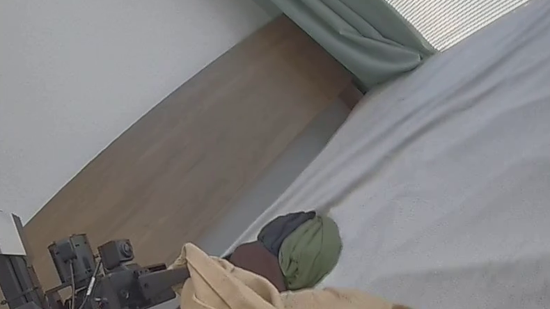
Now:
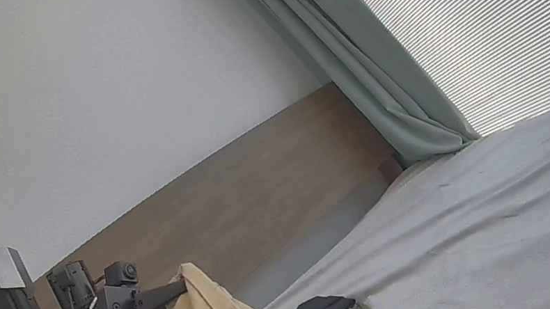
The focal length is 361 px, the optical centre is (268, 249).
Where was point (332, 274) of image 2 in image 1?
[295, 198]
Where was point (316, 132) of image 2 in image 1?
[270, 65]
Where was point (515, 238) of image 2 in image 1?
[470, 125]
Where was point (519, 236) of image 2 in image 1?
[474, 123]
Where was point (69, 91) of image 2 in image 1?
[14, 56]
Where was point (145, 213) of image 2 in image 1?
[103, 164]
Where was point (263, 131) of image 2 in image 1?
[215, 69]
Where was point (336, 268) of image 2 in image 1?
[299, 192]
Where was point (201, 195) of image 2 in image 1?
[158, 139]
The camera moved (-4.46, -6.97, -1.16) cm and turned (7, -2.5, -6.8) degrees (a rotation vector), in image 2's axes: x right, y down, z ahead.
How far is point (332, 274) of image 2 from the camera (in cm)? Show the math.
Match in image 1: (295, 198)
Lens distortion: small
Corrected for the turn = (295, 198) rotated by (-7, 2.5, 6.8) degrees = (314, 247)
Disparity in y = 247 - 274 = -27 px
Pixels from centre = 247 - 249 = -2 px
Depth = (focal length · move down - pixels from centre · move ahead) / disparity = (361 · (-6.97) - (-2) · (-1.16)) / (-27) = (-2516.17 - 2.32) / (-27) = -2518.49 / (-27) = 93.3 cm
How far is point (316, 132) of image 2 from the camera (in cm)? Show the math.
Match in image 1: (270, 65)
Lens distortion: too large to triangulate
Depth ≈ 131.1 cm
